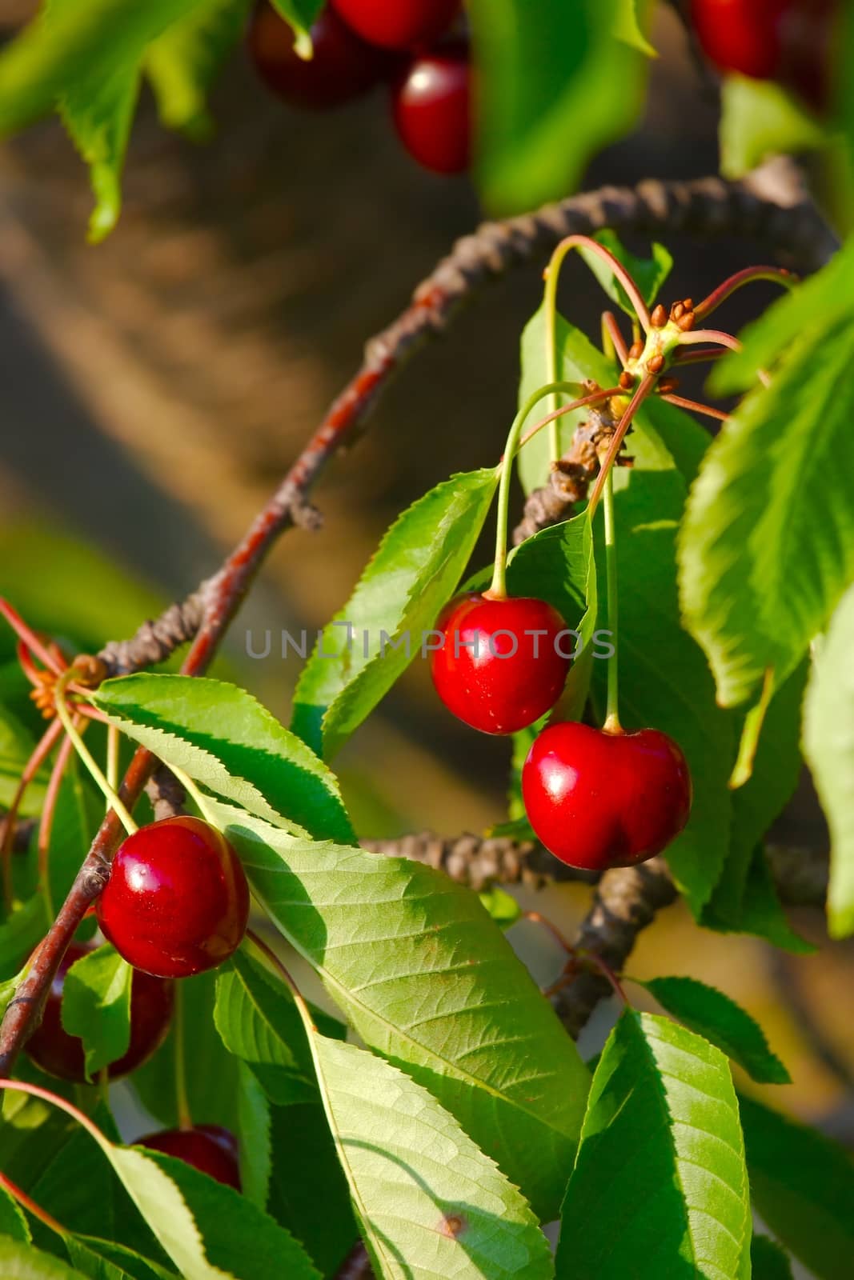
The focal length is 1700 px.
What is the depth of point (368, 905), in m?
0.23
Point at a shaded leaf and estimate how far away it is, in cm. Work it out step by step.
Position in the image: (390, 610)
Edges: (306, 740), (486, 469)
Size in the image = √((486 - 306)² + (740 - 469)²) = 325 px
True size ≈ 4.7 cm
Depth = focal length · true size / size in the image = 1700 · 4.7 / 325 = 24.6 cm
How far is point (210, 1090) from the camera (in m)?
0.31
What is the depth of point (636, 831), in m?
0.23
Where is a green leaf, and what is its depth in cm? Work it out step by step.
Position in the image: (429, 995)
Edges: (226, 810), (571, 1156)
Size in the image = √((571 - 226)² + (1156 - 810)²) = 489 px
True size ≈ 6.6 cm
Depth = focal length · true size / size in the image = 1700 · 6.6 / 489 = 22.9 cm
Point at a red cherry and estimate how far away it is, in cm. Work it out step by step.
Position in the image: (606, 794)
Edges: (523, 786), (691, 803)
Size in the image = √((691 - 523)² + (803 - 786)²) = 169 px
True size ≈ 2.3 cm
Depth = focal length · true size / size in the image = 1700 · 2.3 / 169 = 23.1 cm
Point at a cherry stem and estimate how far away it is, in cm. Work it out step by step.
Position in the image: (612, 603)
Edges: (610, 467), (615, 731)
Size in the image = √((615 - 610)² + (731 - 467)²) = 264 px
True size ≈ 3.6 cm
Depth = focal length · true size / size in the image = 1700 · 3.6 / 264 = 23.2 cm
